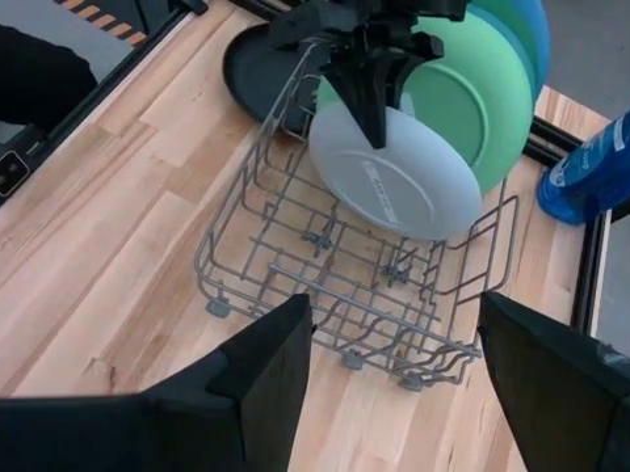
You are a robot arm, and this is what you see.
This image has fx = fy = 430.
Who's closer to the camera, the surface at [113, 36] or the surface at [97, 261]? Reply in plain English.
The nearer one is the surface at [97, 261].

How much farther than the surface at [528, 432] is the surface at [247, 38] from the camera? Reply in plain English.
The surface at [247, 38] sits 57.1cm further back.

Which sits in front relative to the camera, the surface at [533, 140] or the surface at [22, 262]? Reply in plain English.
The surface at [22, 262] is closer.

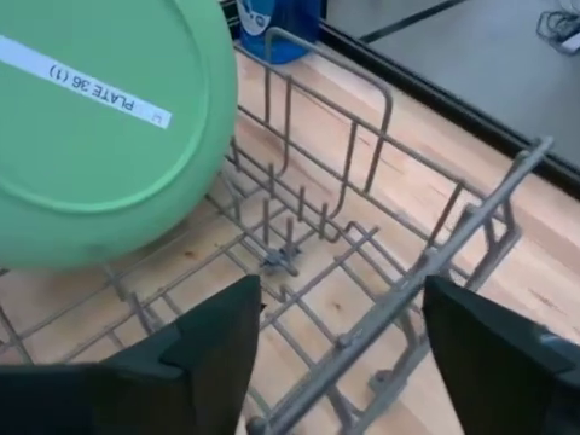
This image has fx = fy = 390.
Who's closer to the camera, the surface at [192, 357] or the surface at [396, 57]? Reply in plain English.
The nearer one is the surface at [192, 357].

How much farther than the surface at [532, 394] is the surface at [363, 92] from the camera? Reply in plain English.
The surface at [363, 92] sits 41.6cm further back.

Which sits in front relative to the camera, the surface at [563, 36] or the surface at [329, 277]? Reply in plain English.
The surface at [329, 277] is closer.

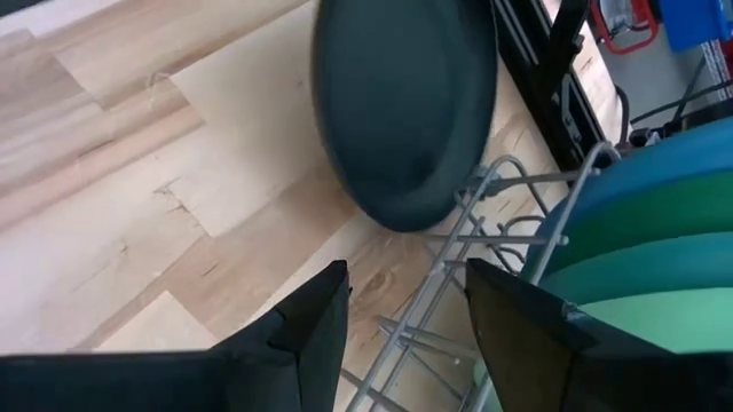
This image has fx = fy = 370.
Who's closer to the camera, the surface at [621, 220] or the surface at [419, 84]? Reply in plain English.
The nearer one is the surface at [621, 220].

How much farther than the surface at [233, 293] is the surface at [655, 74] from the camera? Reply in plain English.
The surface at [655, 74] sits 195.8cm further back.

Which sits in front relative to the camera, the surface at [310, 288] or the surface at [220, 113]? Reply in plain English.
The surface at [310, 288] is closer.

